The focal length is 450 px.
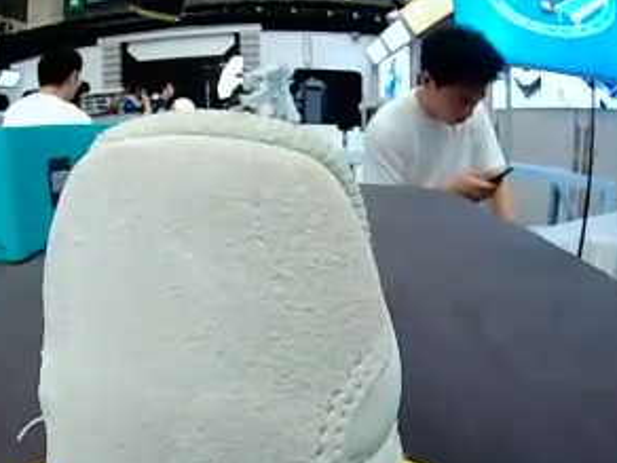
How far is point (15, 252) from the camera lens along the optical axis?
37.6cm

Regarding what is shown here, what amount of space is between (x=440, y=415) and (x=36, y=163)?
0.443 m

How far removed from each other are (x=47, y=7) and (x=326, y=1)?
4509mm

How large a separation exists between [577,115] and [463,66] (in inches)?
120.04

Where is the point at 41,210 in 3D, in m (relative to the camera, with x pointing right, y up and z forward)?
(-0.285, 0.031, 0.421)

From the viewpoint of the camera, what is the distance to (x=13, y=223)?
0.370m

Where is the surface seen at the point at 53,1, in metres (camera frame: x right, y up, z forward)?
(-3.935, 4.001, 5.804)

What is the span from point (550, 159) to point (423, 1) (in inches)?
137.69

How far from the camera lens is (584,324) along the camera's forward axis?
0.302 m

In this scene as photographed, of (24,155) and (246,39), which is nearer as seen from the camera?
(24,155)

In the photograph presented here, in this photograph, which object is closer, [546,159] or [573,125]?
[573,125]

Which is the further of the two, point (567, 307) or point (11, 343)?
point (567, 307)

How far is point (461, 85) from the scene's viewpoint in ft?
3.660

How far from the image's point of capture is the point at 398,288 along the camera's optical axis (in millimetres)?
357

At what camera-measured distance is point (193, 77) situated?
658.8 cm

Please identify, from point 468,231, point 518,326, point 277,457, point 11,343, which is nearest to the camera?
point 277,457

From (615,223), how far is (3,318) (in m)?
2.378

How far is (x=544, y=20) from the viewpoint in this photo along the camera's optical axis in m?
1.345

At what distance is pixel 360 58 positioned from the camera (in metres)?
6.726

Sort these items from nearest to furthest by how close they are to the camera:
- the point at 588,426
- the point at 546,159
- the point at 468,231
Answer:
1. the point at 588,426
2. the point at 468,231
3. the point at 546,159

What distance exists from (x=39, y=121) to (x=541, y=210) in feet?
10.706

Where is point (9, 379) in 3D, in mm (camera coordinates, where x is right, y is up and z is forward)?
(-156, -75, 187)

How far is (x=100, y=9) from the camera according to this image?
5987 mm
